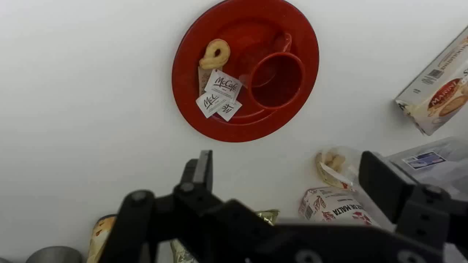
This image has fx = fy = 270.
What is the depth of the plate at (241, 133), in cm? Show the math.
Physical size ≈ 26.3 cm
Edges: (172, 71), (317, 71)
Size in pixels = 317 − 172 = 145 px
Distance from the camera = focal length × physical size ÷ size in pixels = 270 × 26.3 ÷ 145 = 49.0 cm
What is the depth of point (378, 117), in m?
0.617
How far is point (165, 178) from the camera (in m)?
0.548
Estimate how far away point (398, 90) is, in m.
0.589
